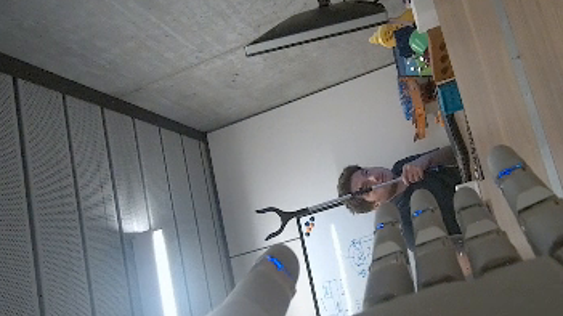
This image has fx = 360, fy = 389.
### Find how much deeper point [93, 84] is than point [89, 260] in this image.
1.0 feet

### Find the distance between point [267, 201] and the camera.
8.4 feet

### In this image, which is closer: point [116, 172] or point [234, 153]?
point [116, 172]

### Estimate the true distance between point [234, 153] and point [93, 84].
3.2 feet

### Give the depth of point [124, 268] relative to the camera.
6.1 feet

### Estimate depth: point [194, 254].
7.6 feet

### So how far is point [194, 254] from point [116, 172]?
2.1 feet

